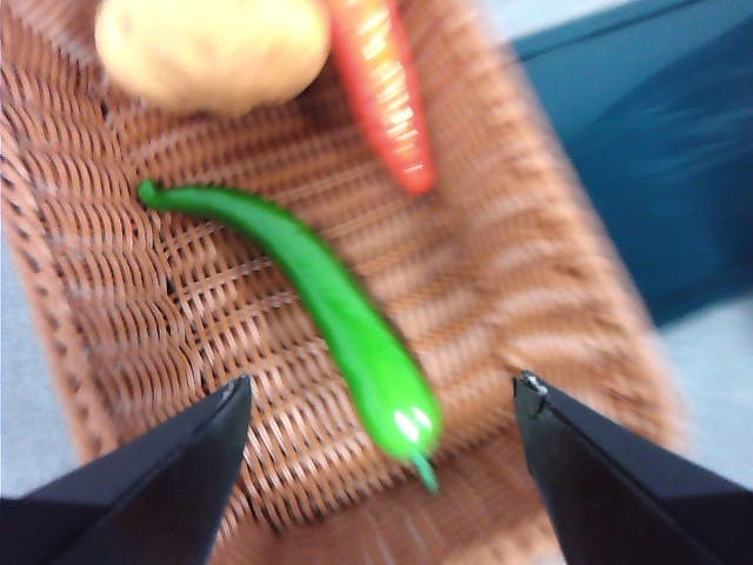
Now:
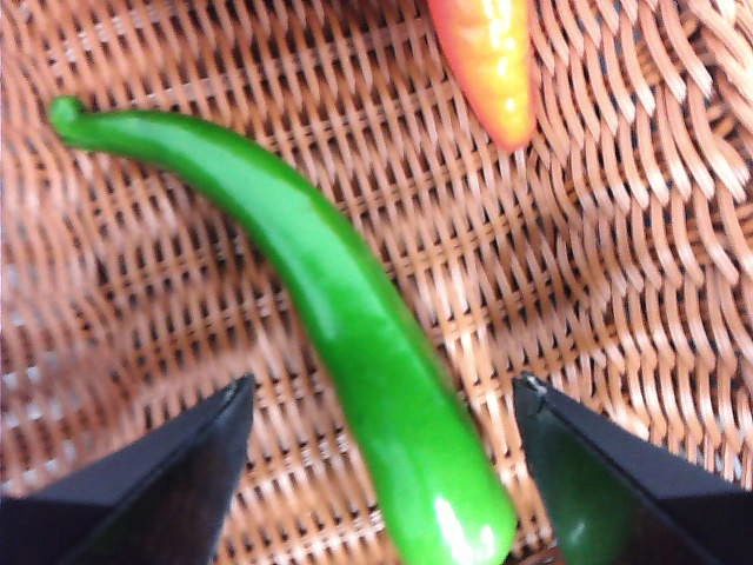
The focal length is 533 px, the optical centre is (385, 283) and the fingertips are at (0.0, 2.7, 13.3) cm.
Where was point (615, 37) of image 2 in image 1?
[465, 128]
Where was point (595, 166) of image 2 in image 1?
[468, 201]
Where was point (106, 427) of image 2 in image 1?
[180, 380]
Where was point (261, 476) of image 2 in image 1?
[280, 411]
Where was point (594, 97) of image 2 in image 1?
[459, 161]
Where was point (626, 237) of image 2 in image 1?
[493, 241]
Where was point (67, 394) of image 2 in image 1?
[156, 358]
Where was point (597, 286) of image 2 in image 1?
[484, 274]
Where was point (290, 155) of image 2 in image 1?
[286, 206]
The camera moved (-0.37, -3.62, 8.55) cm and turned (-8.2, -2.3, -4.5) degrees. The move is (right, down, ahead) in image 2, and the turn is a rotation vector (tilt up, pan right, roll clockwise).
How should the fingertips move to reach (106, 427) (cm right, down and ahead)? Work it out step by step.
In image 1: (180, 380)
Lens distortion: small
Without the rotation = (180, 380) rotated by (8.2, 2.3, 4.5) degrees = (203, 287)
Shift in y = 287 - 427 = -140 px
Pixels from centre = 287 - 283 = 4 px
Depth = (focal length * move down - pixels from centre * move ahead) / shift = (533 * (-3.62) - 4 * 8.55) / (-140) = (-1929.46 - 34.2) / (-140) = -1963.66 / (-140) = 14.0 cm
Right of the camera = (x - centre x) * depth / focal length = (106 - 385) * 14.0 / 533 = -7.3 cm
Down from the camera = (y - centre y) * depth / focal length = (427 - 283) * 14.0 / 533 = 3.8 cm
Offset = (right, down, depth) - fingertips = (-7.3, 3.8, 14.0) - (0.0, 2.7, 13.3) = (-7.3, 1.1, 0.7) cm
Would closing now pinch that exact spot? no
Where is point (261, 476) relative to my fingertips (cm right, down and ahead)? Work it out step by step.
In image 1: (280, 411)
Lens distortion: small
Without the rotation = (280, 411) rotated by (8.2, 2.3, 4.5) degrees = (298, 324)
Shift in y = 324 - 476 = -152 px
Pixels from centre = 324 - 283 = 41 px
Depth = (focal length * move down - pixels from centre * move ahead) / shift = (533 * (-3.62) - 41 * 8.55) / (-152) = (-1929.46 - 350.55) / (-152) = -2280.01 / (-152) = 15.0 cm
Right of the camera = (x - centre x) * depth / focal length = (261 - 385) * 15.0 / 533 = -3.5 cm
Down from the camera = (y - centre y) * depth / focal length = (476 - 283) * 15.0 / 533 = 5.4 cm
Offset = (right, down, depth) - fingertips = (-3.5, 5.4, 15.0) - (0.0, 2.7, 13.3) = (-3.5, 2.7, 1.7) cm
Would closing now pinch that exact spot? no
